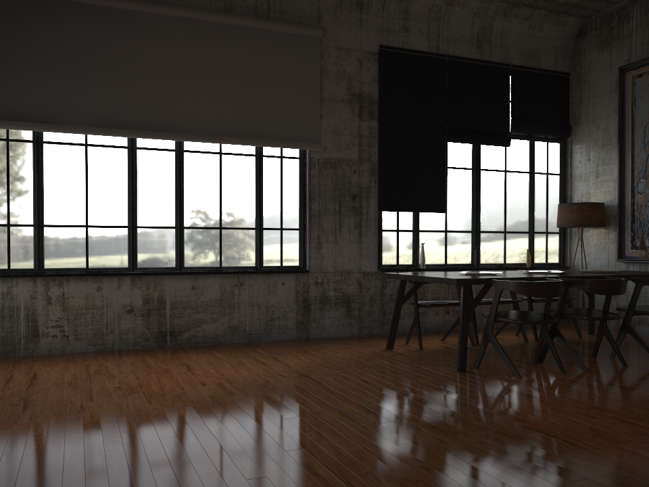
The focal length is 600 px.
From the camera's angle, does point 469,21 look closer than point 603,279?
No

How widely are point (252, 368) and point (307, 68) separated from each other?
446 cm

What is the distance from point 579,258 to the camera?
34.3 feet

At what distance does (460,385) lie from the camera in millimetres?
5749

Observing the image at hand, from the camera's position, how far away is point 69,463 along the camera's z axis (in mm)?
3637

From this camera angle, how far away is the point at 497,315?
6484mm

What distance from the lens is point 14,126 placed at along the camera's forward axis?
7.16 m

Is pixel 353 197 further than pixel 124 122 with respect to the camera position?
Yes

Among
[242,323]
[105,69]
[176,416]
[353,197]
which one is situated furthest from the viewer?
[353,197]

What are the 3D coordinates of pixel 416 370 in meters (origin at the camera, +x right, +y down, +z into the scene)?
(1.00, 1.37, 6.46)

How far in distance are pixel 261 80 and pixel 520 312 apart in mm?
4665

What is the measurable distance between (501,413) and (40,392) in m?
4.07

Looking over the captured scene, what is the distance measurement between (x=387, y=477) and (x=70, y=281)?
547 centimetres

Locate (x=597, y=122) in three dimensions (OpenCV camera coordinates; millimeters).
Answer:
(4589, -2027, 10131)

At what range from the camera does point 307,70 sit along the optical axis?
28.5 ft

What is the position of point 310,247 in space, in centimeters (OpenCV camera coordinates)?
(-20, 7, 874)

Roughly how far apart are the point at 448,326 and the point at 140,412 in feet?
19.6

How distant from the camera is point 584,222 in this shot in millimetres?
9542

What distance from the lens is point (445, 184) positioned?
9653mm

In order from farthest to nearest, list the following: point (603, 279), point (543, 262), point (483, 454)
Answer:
point (543, 262), point (603, 279), point (483, 454)

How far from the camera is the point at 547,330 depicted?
6.65 m

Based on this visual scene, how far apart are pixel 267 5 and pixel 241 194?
2.67 m

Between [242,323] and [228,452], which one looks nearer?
[228,452]
